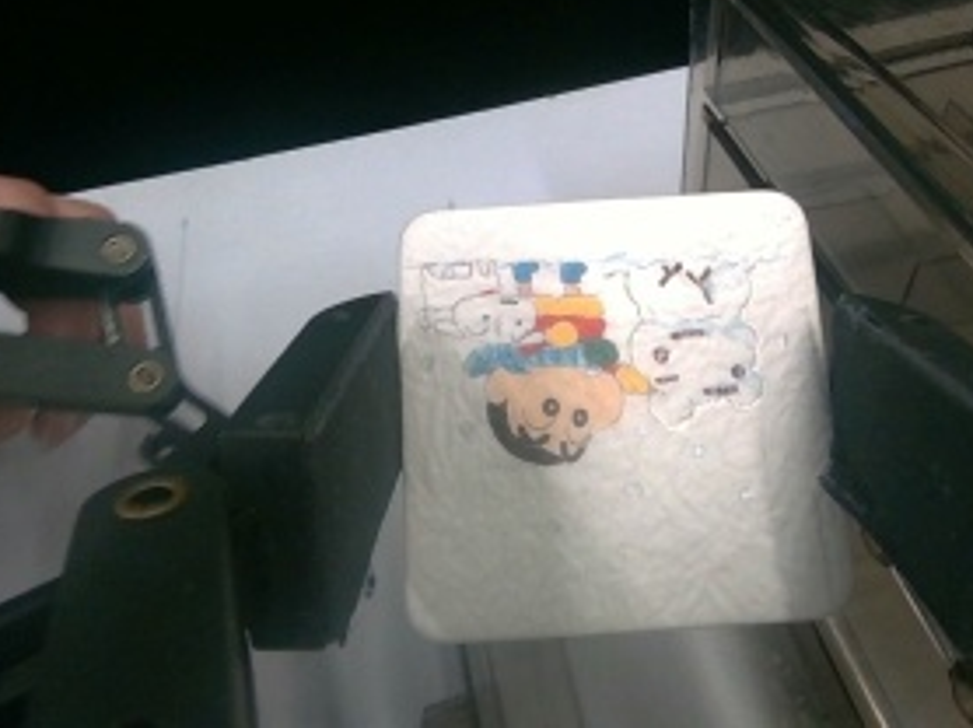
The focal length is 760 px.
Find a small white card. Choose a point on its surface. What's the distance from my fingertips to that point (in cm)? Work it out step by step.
Where the fingertips would meet: at (607, 365), depth ≈ 11.2 cm
Small white card: at (614, 369), depth ≈ 8.8 cm
Ahead = object depth - fingertip depth = 8.8 - 11.2 = -2.4 cm
Right of the fingertips ≈ -0.1 cm
Down from the fingertips ≈ -0.1 cm
Distance = sqrt(ahead^2 + right^2 + down^2) = sqrt((-2.4)^2 + (-0.1)^2 + (-0.1)^2) = 2.4 cm
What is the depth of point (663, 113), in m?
0.288
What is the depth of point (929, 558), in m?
0.076
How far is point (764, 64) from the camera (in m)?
0.141
